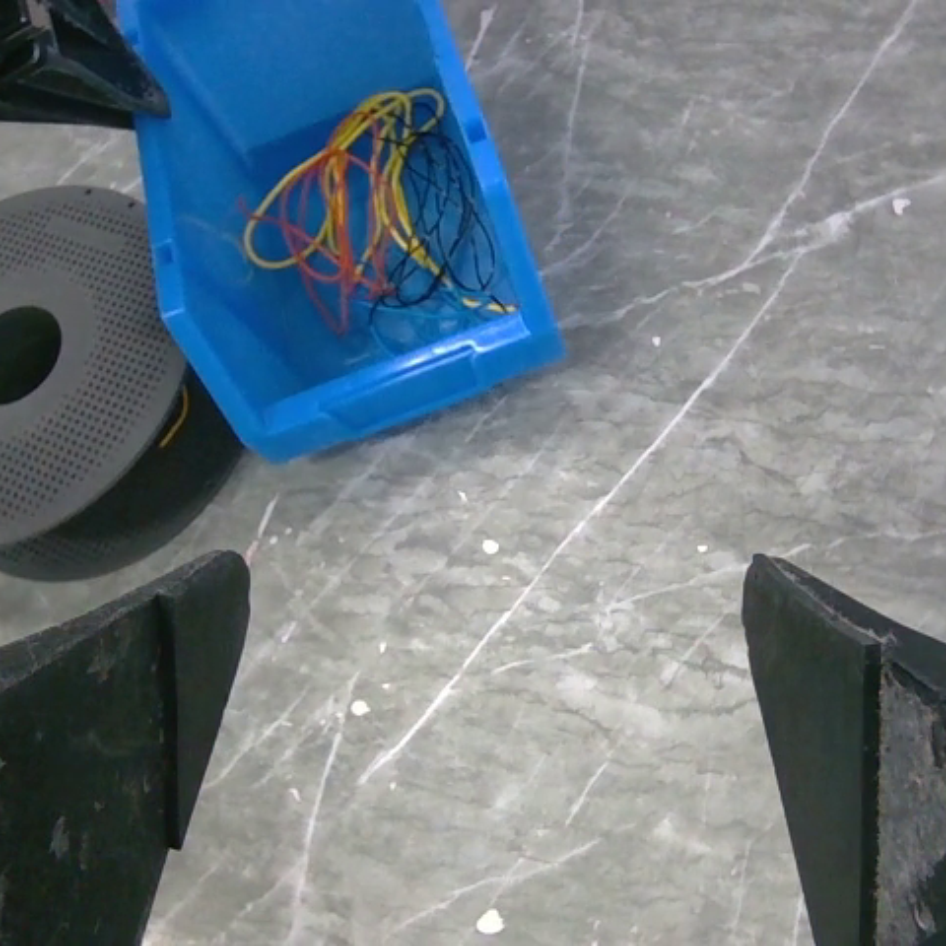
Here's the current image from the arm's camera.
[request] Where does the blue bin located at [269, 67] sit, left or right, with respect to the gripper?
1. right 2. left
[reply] 2
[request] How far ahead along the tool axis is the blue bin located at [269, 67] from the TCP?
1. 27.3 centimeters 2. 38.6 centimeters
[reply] 2
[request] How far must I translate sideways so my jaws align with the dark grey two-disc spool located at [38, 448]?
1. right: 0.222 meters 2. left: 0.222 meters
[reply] 2
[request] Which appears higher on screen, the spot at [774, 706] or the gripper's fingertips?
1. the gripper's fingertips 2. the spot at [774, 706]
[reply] 1
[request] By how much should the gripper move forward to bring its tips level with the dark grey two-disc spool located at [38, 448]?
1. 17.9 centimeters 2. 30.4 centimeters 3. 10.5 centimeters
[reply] 1
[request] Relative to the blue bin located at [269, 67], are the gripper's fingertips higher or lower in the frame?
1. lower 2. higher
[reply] 1
